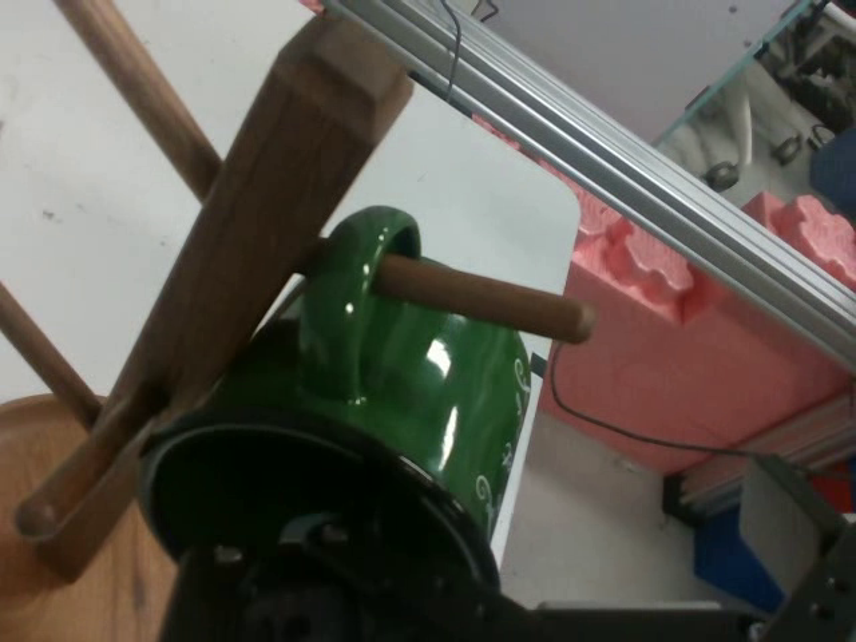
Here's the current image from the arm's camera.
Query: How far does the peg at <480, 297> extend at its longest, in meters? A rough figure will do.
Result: ~0.05 meters
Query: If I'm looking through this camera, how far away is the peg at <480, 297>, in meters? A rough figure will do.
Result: ~0.17 meters
